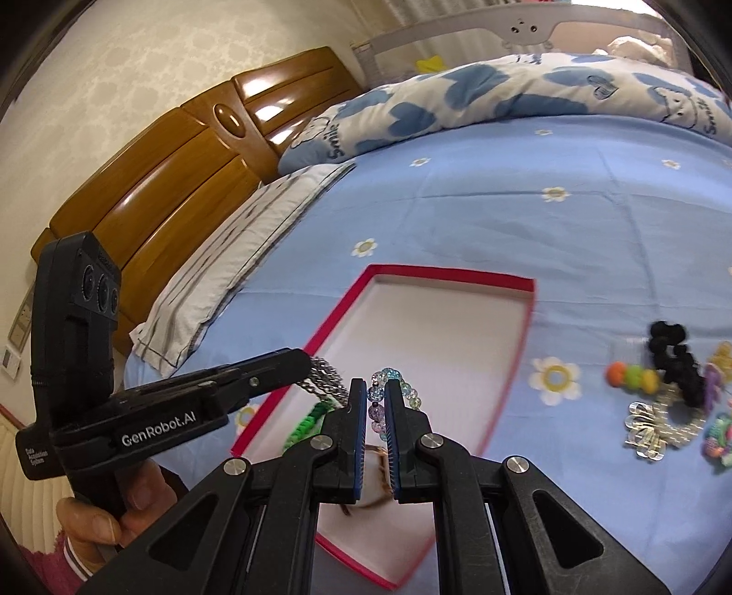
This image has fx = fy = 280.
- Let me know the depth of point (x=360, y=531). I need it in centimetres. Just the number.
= 17.3
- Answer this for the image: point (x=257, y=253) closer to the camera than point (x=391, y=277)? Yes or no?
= no
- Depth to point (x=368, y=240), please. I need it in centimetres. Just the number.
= 45.4
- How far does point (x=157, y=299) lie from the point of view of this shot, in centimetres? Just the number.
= 66.1
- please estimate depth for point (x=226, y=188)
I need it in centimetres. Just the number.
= 85.5
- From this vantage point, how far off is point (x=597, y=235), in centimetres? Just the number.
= 25.4
